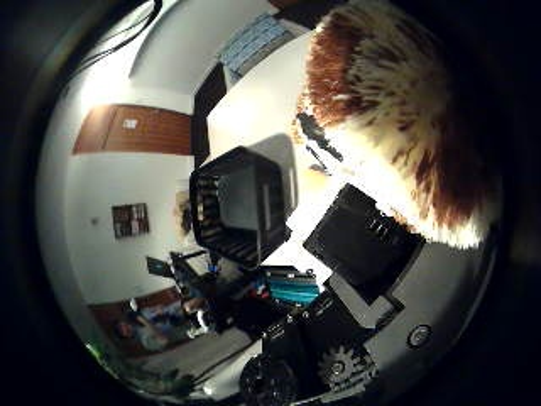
Please tell me the depth of pixel (274, 202) as seen from the camera. In inches, please.
12.7 inches from the camera.
Tell me the distance between the camera and pixel (242, 129). In inches, please.
Roughly 18.1 inches.
I'm trying to figure out if pixel (180, 98) or pixel (163, 158) is closer to the camera. Which?
It looks like pixel (163, 158) is nearer.
Verify: pixel (273, 175) has smaller depth from the camera than pixel (169, 197). Yes or no?
Yes.
What is the distance between the camera and pixel (303, 175) (inches)?
13.0 inches or so.
